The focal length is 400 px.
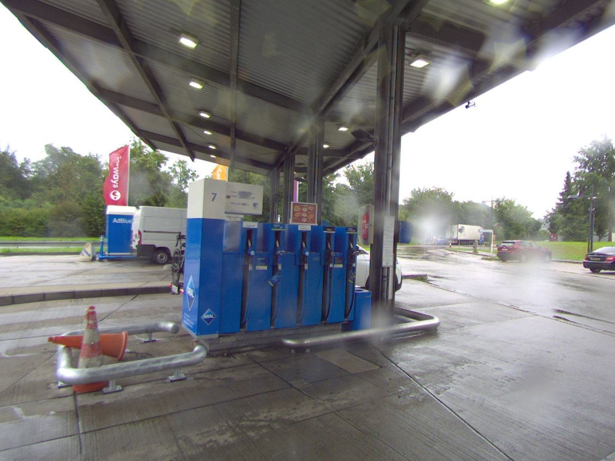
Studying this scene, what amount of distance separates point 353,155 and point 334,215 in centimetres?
3685

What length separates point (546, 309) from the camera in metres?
7.98

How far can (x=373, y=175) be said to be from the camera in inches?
253

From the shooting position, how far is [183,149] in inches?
971

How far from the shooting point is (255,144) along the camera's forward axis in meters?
19.3

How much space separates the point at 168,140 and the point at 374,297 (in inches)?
679

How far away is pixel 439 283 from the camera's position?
11.9m

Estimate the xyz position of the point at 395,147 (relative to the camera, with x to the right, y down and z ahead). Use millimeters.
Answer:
(1484, -1346, 6614)

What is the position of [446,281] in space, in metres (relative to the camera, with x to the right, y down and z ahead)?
(4.36, 1.53, 12.26)

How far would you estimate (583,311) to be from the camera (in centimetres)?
794

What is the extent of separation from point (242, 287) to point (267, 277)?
0.34 m

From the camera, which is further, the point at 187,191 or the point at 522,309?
the point at 522,309

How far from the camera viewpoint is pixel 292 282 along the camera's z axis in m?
5.26

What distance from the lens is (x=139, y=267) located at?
48.7ft

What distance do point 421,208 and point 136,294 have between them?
231ft

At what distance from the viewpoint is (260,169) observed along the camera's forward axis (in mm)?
27032

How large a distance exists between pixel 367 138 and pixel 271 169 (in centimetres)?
1757

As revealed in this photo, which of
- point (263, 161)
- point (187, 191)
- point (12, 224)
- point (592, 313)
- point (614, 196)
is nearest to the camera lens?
point (187, 191)

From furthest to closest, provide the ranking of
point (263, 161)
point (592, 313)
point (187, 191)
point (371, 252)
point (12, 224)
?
point (12, 224)
point (263, 161)
point (592, 313)
point (371, 252)
point (187, 191)

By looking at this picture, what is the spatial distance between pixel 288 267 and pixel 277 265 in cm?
22

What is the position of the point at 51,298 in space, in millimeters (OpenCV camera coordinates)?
(-5087, 1298, 7996)

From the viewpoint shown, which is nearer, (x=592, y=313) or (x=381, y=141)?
(x=381, y=141)
